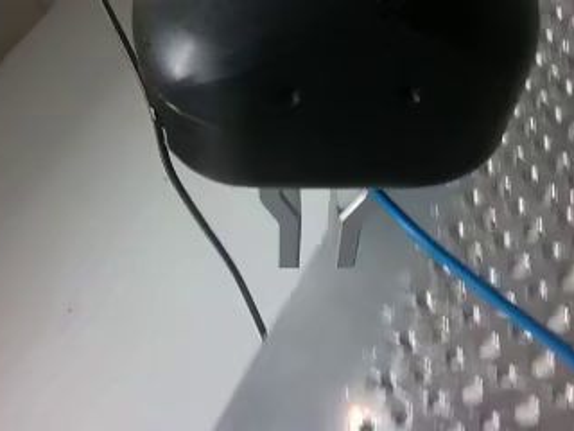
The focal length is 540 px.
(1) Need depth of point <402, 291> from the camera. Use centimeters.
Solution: 24.5 cm.
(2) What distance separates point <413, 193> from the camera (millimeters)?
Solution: 277 mm.
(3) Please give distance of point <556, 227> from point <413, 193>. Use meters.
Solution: 0.067 m.
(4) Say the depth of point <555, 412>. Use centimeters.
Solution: 19.6 cm.
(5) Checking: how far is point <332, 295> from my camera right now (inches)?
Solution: 10.1 in.
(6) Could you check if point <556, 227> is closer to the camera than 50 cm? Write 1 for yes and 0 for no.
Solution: 1
